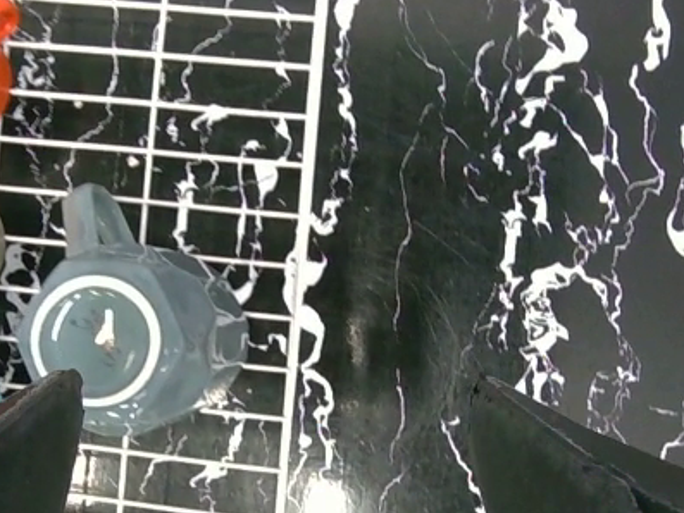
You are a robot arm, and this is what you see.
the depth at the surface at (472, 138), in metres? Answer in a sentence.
The camera sees the surface at (472, 138) at a depth of 0.40 metres.
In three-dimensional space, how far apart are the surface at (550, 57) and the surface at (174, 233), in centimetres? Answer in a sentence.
The direct distance between the surface at (550, 57) and the surface at (174, 233) works out to 24 centimetres.
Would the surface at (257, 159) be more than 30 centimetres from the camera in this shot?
Yep.
